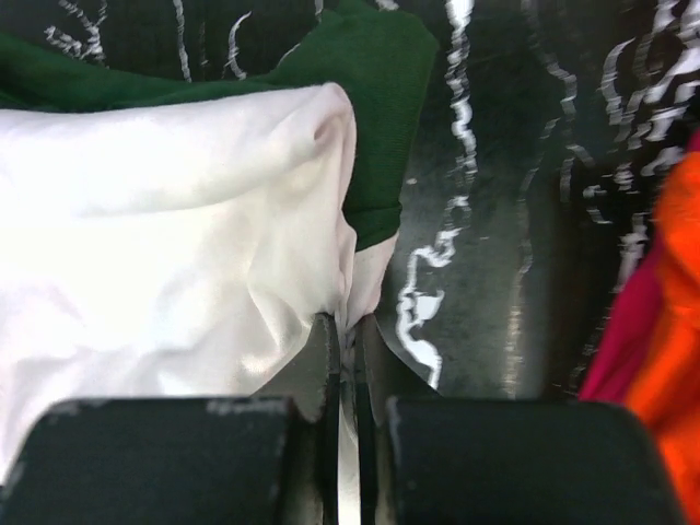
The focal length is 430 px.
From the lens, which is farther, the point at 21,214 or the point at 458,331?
the point at 458,331

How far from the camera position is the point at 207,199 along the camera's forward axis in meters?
0.15

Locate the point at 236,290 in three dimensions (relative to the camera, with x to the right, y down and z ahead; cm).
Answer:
(-4.5, 0.9, 16.2)

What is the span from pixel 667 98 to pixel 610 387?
0.15 meters

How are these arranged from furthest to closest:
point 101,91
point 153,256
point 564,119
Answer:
1. point 564,119
2. point 101,91
3. point 153,256

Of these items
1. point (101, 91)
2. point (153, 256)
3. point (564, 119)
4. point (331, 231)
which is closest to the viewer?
point (331, 231)

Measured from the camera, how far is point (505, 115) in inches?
8.60

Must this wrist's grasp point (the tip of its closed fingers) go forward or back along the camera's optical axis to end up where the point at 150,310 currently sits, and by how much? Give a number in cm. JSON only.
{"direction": "forward", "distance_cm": 2.8}

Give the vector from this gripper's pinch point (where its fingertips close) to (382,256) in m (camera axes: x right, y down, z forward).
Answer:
(0.012, -0.023, 0.002)

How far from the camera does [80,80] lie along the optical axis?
7.70 inches

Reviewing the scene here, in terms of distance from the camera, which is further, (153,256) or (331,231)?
(153,256)

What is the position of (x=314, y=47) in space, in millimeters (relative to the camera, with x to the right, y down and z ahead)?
(-16, -90, 174)

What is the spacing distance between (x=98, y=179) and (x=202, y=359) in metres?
0.08

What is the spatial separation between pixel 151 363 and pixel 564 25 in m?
0.25

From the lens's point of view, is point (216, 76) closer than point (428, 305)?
Yes

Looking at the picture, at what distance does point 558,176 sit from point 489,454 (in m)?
0.23

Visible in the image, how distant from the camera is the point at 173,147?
0.14 metres

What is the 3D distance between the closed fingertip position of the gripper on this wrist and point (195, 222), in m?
0.07

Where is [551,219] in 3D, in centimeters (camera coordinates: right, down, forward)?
(10.7, -2.6, 23.0)

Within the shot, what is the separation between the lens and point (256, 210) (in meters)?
0.15

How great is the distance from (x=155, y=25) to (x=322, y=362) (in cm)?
19.6

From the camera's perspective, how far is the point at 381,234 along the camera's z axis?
0.15 m

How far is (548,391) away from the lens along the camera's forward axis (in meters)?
0.25

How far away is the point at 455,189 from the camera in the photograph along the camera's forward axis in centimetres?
22.5

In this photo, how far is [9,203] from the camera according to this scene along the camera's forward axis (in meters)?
0.17

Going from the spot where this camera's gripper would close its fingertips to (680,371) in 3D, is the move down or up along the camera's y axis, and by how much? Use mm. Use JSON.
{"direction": "down", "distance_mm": 29}

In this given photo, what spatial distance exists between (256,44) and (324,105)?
0.10 m
